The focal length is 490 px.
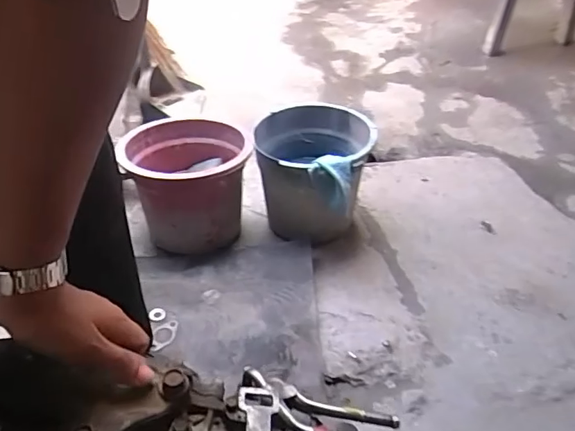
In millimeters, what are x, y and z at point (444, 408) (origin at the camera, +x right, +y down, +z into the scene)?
(267, 328, 834)

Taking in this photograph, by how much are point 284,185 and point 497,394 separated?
534 mm

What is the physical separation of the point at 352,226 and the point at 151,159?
49.9 cm

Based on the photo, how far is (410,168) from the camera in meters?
1.372

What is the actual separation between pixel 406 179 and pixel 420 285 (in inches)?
14.93

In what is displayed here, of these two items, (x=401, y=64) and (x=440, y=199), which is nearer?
(x=440, y=199)

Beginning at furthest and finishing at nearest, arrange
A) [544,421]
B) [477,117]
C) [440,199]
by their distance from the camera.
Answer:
1. [477,117]
2. [440,199]
3. [544,421]

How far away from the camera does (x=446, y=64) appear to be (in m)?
1.853

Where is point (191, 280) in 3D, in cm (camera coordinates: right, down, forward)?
(-19.8, 13.5, 101.3)

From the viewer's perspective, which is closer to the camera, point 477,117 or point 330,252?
point 330,252

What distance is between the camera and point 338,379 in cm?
83.7

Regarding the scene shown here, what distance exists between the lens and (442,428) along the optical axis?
798 millimetres

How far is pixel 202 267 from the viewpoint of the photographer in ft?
3.345

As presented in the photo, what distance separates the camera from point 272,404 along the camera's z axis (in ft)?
1.225

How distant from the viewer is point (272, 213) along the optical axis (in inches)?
44.30

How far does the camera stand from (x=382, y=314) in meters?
0.952

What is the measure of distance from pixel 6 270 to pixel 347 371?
2.009 ft

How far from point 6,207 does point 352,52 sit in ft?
5.777

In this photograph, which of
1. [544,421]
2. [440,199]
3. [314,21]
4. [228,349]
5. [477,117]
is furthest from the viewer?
[314,21]

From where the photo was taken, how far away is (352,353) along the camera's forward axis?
85.1cm

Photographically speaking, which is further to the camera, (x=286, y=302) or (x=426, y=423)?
(x=286, y=302)

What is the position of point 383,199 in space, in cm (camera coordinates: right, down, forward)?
(24.8, -4.0, 127.5)

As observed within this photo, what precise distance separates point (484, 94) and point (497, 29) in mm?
323
